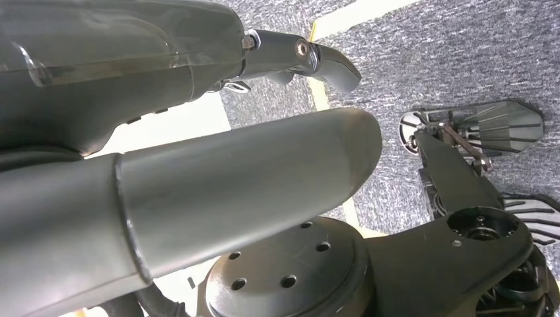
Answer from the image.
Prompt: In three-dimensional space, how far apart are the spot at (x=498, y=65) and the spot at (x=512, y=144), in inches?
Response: 5.9 in

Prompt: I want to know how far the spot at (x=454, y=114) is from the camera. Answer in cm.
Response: 58.7 cm

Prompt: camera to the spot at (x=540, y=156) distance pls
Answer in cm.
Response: 53.0 cm

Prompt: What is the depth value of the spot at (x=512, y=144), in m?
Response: 0.537 m

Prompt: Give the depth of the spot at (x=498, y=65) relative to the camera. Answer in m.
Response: 0.522 m

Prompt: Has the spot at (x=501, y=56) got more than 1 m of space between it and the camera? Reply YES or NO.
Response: NO

